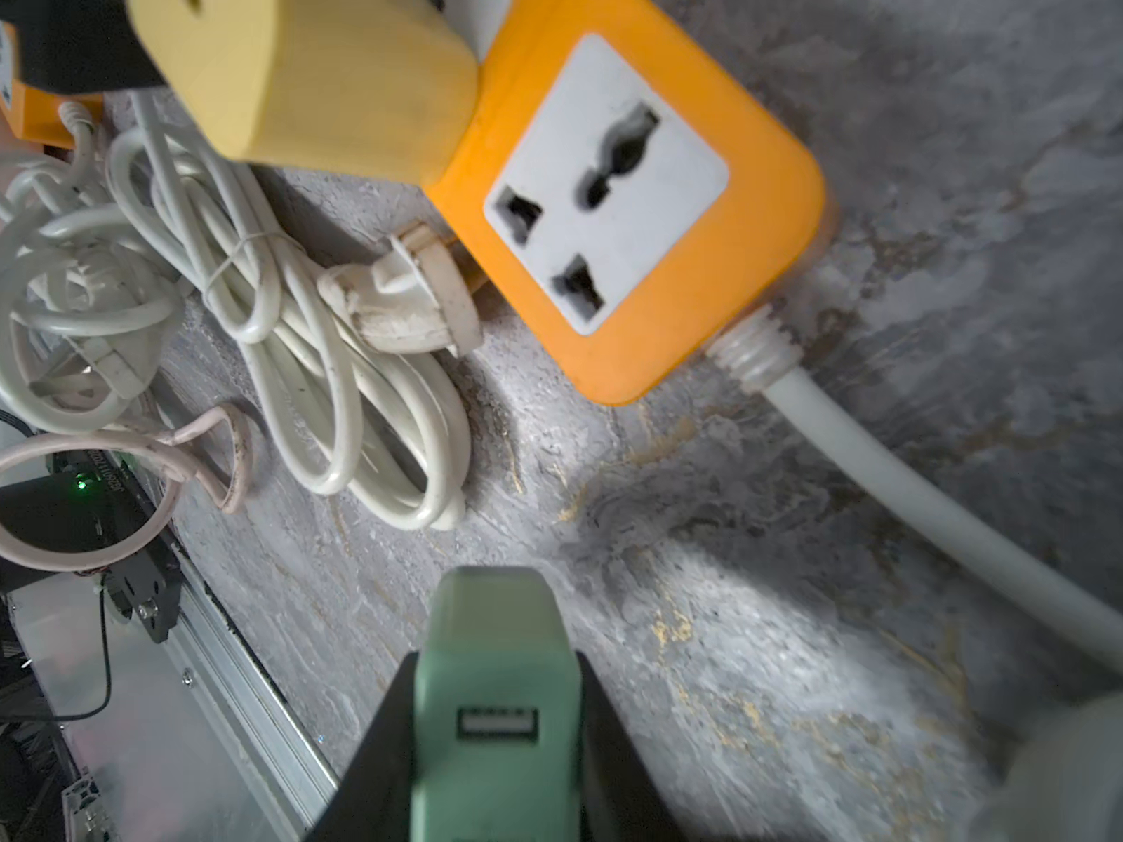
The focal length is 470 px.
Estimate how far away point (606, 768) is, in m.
0.065
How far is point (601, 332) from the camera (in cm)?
8.5
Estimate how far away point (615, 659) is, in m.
0.134
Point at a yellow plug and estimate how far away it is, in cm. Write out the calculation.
Position in the image: (340, 85)
Edge pixels: (175, 91), (475, 91)
Size in the image = 475 - 175 = 300 px
Real size ≈ 4.8 cm
Distance from the camera = focal length × real size / size in the image = 470 × 4.8 / 300 = 7.5 cm
